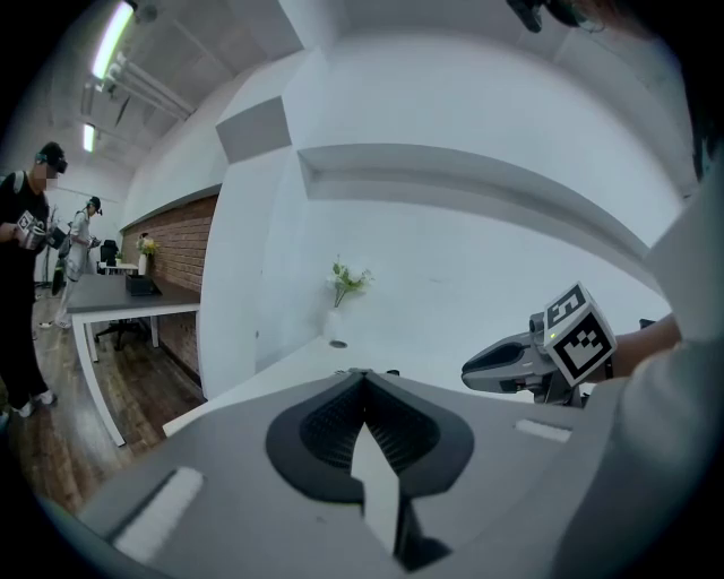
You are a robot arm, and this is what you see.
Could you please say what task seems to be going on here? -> Someone seems to be operating hand-held grippers at a white table, though the exact goal isn't clear.
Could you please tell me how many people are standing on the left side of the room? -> Two people
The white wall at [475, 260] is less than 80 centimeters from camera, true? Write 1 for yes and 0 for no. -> 1
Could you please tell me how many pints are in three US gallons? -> There are 24 US pints in three US gallons.
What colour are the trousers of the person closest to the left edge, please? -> Black
